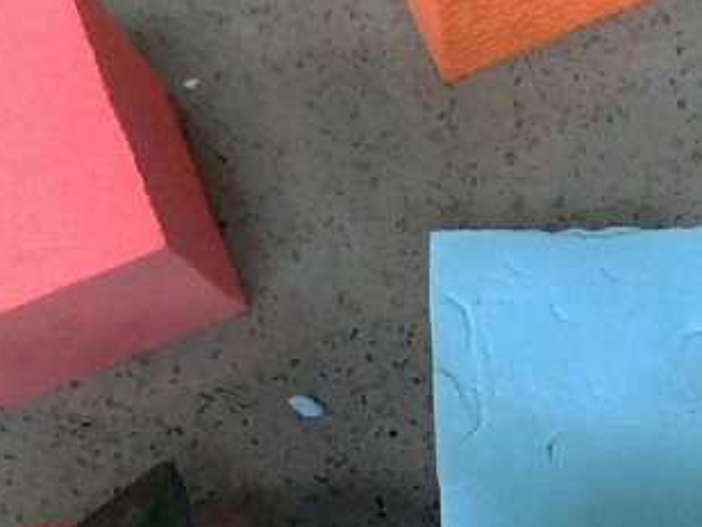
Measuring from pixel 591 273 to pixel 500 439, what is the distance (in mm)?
30

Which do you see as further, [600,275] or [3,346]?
[3,346]

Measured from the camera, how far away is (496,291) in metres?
0.142

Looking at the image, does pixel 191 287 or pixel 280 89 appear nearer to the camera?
pixel 191 287

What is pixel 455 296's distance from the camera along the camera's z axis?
143 millimetres

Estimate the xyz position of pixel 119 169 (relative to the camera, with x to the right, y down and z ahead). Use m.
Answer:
(-0.037, -0.015, 0.154)

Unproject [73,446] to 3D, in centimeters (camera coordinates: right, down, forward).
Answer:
(-5.9, 4.0, 20.3)

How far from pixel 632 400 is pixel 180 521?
2.80 inches

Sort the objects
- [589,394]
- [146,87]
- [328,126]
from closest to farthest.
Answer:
1. [589,394]
2. [146,87]
3. [328,126]

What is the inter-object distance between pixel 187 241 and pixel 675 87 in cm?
12.0

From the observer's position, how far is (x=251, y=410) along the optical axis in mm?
201

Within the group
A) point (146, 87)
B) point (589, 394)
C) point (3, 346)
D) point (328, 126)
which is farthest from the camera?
point (328, 126)

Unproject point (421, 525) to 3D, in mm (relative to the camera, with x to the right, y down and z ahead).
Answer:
(15, 56, 189)

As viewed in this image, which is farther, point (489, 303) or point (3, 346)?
point (3, 346)

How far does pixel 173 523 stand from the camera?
0.098 metres

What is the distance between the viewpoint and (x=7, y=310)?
0.150 m

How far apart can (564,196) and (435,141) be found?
3.2 centimetres

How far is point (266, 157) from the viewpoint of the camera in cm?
21.6

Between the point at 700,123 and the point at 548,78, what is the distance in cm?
3.7

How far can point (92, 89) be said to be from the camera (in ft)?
0.518

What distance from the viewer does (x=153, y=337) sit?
0.644 feet

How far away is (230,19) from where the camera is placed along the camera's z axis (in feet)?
0.741

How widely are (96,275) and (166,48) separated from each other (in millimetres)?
90
